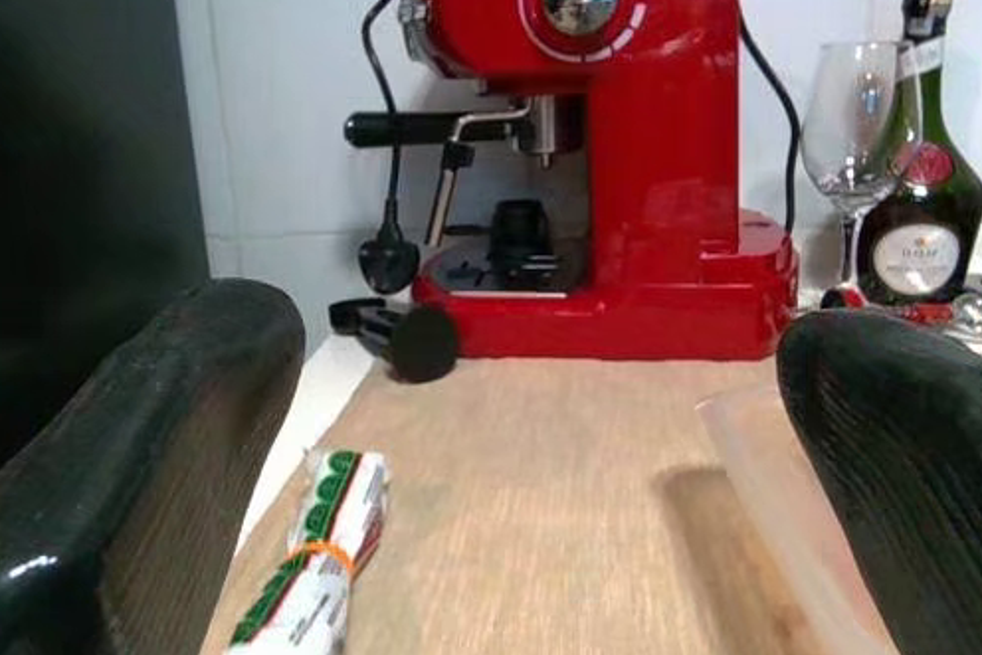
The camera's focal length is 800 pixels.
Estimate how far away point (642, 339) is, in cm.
52.1
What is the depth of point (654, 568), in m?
0.304
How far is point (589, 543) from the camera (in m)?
0.322
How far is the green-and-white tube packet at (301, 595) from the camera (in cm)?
25.7
